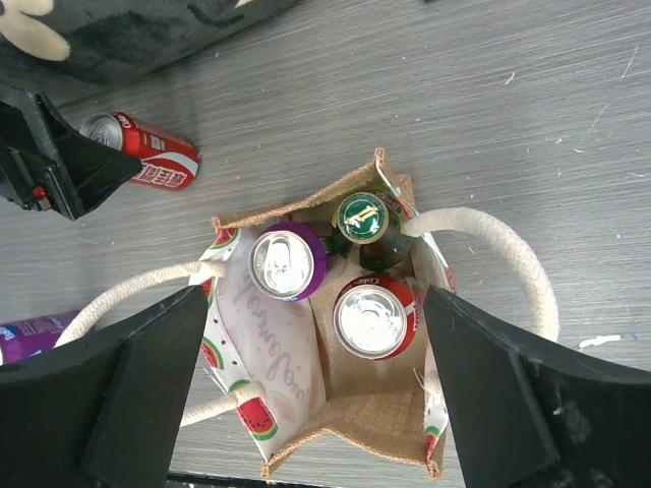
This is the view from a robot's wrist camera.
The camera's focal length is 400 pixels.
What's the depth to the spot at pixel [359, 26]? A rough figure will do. Approx. 16 in.
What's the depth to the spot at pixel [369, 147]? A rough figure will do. Approx. 16 in.
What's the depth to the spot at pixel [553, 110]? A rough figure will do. Approx. 14 in.
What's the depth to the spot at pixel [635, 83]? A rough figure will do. Approx. 13 in.
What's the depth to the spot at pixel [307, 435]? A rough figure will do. Approx. 11 in.
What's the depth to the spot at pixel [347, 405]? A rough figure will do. Approx. 13 in.
